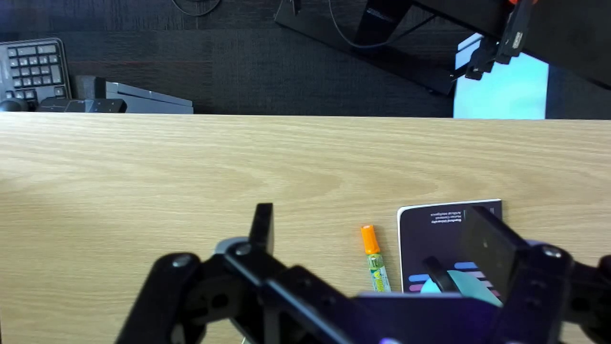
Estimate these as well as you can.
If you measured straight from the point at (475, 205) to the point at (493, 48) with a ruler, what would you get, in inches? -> 8.1 in
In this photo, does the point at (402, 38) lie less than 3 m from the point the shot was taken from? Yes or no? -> yes
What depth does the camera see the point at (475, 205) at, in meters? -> 0.464 m
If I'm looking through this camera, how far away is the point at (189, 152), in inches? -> 18.8 in
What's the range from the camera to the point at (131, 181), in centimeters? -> 48.7 cm
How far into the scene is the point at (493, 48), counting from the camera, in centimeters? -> 45.7 cm
